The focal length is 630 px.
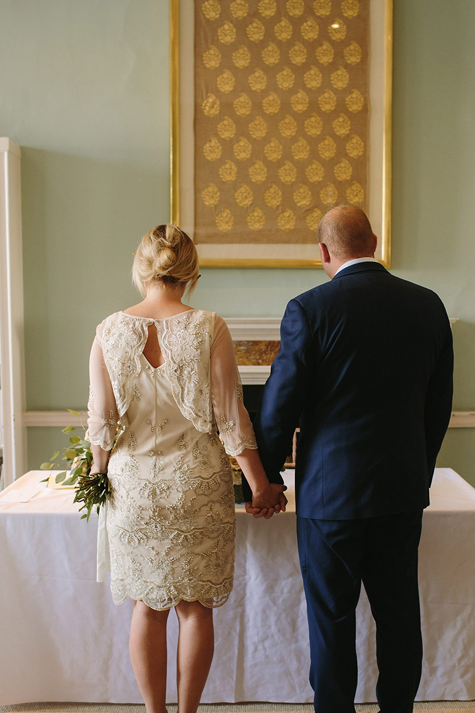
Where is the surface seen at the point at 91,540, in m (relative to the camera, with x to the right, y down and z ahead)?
(-0.53, 0.66, 2.28)

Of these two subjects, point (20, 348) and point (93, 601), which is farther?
point (20, 348)

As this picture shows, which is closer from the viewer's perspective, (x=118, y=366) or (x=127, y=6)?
(x=118, y=366)

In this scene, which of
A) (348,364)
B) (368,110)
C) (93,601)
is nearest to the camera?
(348,364)

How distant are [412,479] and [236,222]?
2.41 m

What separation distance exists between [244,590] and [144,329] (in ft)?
3.44

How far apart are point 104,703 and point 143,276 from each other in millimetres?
1596

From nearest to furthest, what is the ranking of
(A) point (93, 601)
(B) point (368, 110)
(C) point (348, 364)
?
(C) point (348, 364)
(A) point (93, 601)
(B) point (368, 110)

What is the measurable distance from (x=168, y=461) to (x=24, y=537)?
0.75 metres

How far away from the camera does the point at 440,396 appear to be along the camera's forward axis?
1.99m

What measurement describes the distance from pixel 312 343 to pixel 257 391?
6.99 ft

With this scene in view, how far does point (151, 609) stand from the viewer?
6.46 ft

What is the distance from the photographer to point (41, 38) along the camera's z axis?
12.6 ft

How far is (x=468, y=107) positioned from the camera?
3813 millimetres

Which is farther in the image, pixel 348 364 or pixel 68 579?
pixel 68 579

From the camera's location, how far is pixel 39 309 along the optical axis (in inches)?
155

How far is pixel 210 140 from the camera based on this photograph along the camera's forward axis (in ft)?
12.6

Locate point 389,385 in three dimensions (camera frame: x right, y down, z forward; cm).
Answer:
(43, 8, 177)

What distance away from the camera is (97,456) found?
6.74 ft

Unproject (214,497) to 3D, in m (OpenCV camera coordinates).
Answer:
(-0.07, 0.43, 1.93)

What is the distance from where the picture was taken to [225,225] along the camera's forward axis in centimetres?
386

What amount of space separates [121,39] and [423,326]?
117 inches

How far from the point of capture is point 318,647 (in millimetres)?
1855
